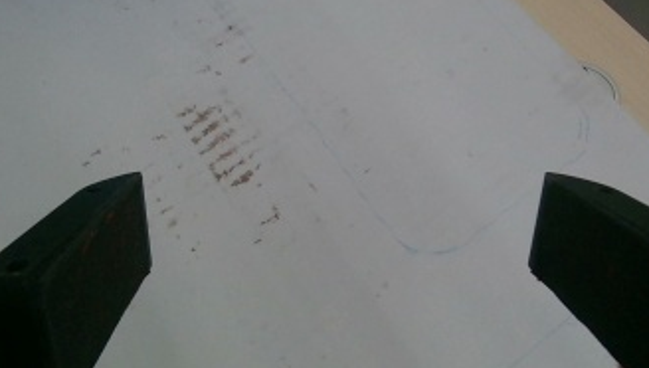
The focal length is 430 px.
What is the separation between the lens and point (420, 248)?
28.6 cm

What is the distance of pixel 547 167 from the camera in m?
0.31

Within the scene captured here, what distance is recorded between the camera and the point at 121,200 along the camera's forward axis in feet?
0.26

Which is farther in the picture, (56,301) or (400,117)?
(400,117)

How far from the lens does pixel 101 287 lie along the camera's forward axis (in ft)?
0.24

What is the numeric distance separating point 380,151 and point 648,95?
23.3 centimetres

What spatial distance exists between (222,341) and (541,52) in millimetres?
316

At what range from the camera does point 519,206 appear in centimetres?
30.1

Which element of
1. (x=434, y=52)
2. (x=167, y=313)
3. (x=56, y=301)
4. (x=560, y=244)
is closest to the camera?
(x=56, y=301)

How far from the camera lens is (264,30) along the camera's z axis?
0.33m

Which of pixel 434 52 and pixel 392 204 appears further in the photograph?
pixel 434 52

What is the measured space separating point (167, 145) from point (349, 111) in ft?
0.43

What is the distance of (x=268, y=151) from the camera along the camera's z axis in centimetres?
29.9

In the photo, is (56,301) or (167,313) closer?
(56,301)

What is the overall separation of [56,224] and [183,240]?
21.4 centimetres

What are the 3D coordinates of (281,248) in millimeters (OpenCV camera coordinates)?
(-28, 41, 280)

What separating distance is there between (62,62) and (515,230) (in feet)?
1.14

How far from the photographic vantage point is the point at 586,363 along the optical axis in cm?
27.3

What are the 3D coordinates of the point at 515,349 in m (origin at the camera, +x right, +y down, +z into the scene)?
(0.115, 0.100, 0.272)

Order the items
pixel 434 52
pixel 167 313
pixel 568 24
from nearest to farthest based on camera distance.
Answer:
pixel 167 313, pixel 434 52, pixel 568 24

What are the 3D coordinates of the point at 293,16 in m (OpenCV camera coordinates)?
(-0.025, -0.133, 0.336)

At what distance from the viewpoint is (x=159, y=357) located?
0.25 meters

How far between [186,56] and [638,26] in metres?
1.34
